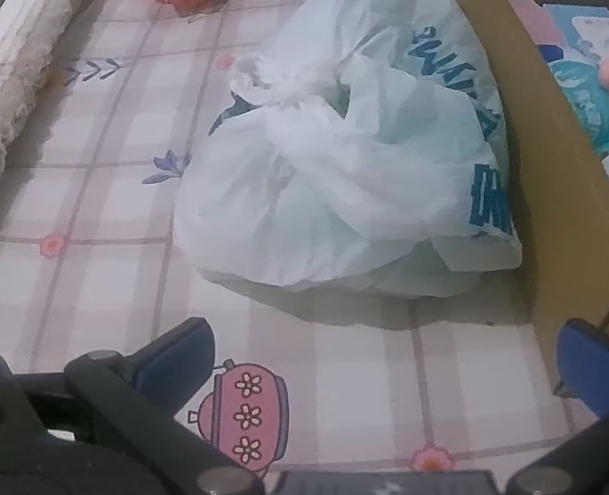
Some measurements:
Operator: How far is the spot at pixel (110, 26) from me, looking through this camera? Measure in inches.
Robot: Around 21.1 in.
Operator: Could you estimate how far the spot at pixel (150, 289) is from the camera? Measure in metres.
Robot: 0.337 m from the camera.
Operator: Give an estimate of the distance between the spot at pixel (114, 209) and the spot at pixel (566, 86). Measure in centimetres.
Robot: About 33.6 cm apart.
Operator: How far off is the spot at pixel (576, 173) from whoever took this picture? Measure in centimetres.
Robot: Looks like 20.7 cm.
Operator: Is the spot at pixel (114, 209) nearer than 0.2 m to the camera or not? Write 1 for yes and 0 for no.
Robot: 0
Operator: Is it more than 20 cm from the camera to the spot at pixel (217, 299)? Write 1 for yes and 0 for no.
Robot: 1
